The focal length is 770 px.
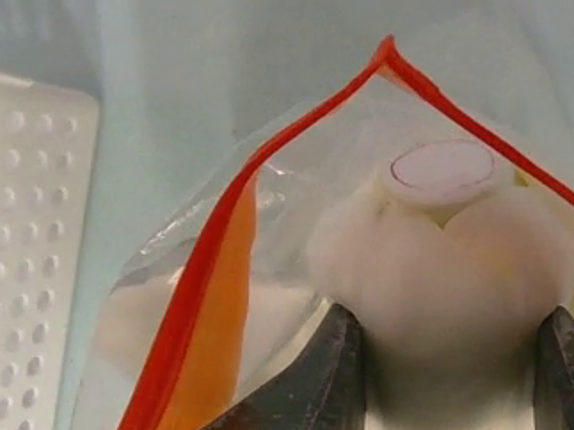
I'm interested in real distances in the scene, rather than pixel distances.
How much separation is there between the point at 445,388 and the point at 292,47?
0.224 m

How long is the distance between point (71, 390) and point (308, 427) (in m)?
0.316

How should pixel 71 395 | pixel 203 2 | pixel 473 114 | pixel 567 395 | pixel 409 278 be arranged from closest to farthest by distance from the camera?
1. pixel 567 395
2. pixel 409 278
3. pixel 473 114
4. pixel 203 2
5. pixel 71 395

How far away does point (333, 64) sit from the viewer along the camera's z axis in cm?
32.3

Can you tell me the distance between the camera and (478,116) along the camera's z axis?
29.8cm

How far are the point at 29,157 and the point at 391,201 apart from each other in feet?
0.746

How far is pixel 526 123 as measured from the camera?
29.0 centimetres

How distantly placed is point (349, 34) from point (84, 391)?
205mm

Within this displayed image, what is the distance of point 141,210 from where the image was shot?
1.194 feet

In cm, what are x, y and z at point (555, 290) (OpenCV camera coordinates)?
(4.7, 1.3, 12.9)

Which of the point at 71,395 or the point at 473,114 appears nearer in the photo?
the point at 473,114

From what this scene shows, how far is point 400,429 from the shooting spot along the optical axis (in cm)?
14.1

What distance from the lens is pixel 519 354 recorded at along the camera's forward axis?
130 mm

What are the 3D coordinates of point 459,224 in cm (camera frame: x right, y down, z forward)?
(3.0, 0.2, 12.9)

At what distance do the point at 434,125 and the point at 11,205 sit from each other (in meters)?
0.167

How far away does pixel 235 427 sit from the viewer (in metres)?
0.091

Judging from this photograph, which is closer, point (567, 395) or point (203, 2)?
point (567, 395)

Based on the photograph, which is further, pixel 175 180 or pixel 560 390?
pixel 175 180

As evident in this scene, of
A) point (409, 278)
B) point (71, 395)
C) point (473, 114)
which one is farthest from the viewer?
point (71, 395)

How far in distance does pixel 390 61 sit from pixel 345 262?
7.52 inches

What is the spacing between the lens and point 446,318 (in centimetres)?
12.6

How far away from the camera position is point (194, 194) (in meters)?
0.352

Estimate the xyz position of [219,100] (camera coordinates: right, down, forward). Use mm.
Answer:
(-27, -49, 346)
